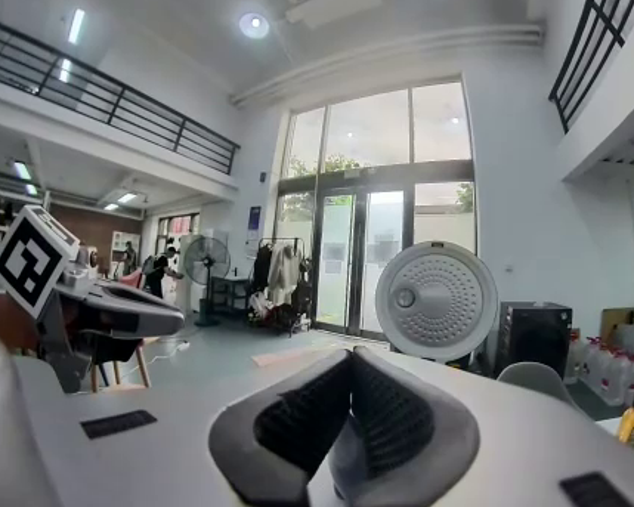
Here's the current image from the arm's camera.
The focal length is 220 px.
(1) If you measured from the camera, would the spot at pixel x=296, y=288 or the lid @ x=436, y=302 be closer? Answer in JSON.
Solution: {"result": "lid @ x=436, y=302"}
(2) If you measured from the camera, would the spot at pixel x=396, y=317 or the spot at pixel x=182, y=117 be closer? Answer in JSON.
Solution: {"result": "spot at pixel x=396, y=317"}
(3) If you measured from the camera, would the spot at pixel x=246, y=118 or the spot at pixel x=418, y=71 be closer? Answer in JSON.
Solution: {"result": "spot at pixel x=418, y=71"}
